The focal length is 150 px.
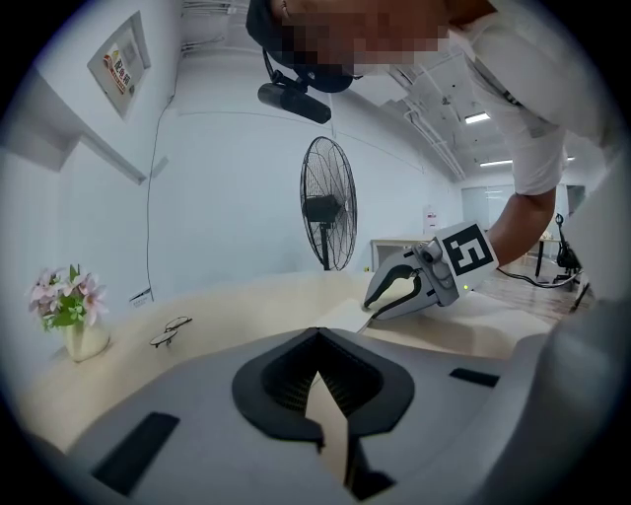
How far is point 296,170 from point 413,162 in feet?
9.113

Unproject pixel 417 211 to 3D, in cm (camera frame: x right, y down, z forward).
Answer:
(203.4, -82.7, 259.7)

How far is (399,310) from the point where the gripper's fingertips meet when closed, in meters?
0.150

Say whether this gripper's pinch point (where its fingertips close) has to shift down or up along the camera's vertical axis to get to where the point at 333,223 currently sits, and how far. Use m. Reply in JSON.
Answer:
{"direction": "up", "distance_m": 0.243}

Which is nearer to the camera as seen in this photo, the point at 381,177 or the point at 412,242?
the point at 412,242

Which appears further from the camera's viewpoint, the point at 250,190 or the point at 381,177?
the point at 381,177

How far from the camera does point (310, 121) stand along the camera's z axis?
1.396 m

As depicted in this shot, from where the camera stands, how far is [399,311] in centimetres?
19.8

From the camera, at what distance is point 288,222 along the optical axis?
54.04 inches

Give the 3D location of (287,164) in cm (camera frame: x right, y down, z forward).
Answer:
(-28.3, -87.4, 132.8)

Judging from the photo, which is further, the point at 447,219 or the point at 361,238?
the point at 447,219

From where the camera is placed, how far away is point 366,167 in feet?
6.117

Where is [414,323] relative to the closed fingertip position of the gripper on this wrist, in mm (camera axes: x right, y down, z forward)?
(151, 61, 92)

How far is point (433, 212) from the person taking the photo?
2656 millimetres

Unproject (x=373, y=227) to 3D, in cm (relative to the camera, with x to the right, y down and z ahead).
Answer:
(79.6, -35.5, 198.5)

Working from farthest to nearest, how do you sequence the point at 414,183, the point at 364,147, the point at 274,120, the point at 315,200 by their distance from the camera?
the point at 414,183
the point at 364,147
the point at 274,120
the point at 315,200

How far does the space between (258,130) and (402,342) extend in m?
1.767

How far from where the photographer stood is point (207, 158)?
96.3 cm

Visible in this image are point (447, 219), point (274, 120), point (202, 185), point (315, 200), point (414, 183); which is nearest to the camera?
point (315, 200)

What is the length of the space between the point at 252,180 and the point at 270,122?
27.35 inches

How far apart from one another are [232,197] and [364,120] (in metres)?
2.290

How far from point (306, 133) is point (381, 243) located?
1593mm

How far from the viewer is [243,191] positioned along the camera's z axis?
1153mm

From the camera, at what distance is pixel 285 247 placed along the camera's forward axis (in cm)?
137.0

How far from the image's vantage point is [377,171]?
197.8 centimetres

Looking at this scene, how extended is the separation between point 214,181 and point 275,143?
0.698 metres

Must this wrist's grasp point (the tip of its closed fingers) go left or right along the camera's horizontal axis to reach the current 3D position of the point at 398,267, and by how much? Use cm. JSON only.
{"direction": "right", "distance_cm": 12.5}
